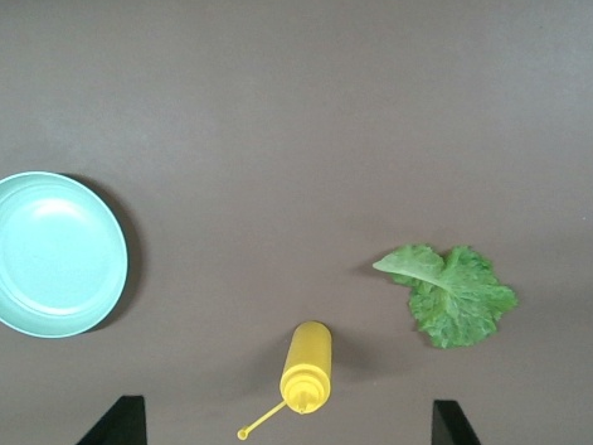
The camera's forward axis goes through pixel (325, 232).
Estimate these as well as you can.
Locate the green lettuce leaf relative to the gripper fingertips. Express the answer as x, y, z in centimetres on the camera axes x right, y down, z forward.
(16.3, 1.7, 39.7)

Identify the yellow squeeze bottle and give its position relative to the camera as x, y, z in centimetres, using the axes x right, y down, z forward.
(-1.7, 12.8, 45.4)

